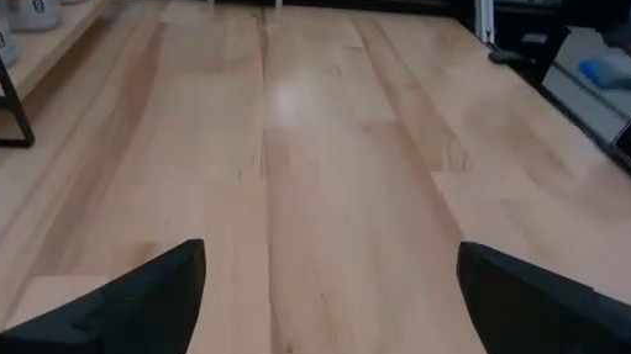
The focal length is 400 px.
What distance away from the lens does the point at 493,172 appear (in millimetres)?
355

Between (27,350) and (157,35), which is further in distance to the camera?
(157,35)

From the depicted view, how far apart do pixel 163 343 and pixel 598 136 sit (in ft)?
1.566

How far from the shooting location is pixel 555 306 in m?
0.074

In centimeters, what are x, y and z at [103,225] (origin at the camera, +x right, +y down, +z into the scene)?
(-13.9, 3.1, 25.5)

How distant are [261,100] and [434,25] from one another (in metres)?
0.399

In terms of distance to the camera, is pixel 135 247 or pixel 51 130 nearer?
pixel 135 247

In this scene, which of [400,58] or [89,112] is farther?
[400,58]

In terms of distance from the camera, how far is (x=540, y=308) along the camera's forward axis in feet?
0.256

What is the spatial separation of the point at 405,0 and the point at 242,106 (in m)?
0.444

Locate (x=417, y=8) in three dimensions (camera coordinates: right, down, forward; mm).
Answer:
(176, -291, 703)

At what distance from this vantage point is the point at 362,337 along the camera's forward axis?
216mm

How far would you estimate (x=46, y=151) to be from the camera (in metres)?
0.307

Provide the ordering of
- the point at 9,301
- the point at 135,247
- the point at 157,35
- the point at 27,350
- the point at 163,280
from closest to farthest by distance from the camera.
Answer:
the point at 27,350 < the point at 163,280 < the point at 9,301 < the point at 135,247 < the point at 157,35

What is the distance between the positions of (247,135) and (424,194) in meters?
0.160

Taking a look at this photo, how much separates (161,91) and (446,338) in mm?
338

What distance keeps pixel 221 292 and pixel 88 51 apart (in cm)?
37.1

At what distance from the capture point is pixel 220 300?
0.223 metres

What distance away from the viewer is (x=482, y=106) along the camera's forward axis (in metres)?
0.454

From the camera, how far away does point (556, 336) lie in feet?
0.242

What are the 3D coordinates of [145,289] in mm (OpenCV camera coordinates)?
(-31, 21, 71)

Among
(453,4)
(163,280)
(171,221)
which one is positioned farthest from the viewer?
(453,4)

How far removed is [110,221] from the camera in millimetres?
259
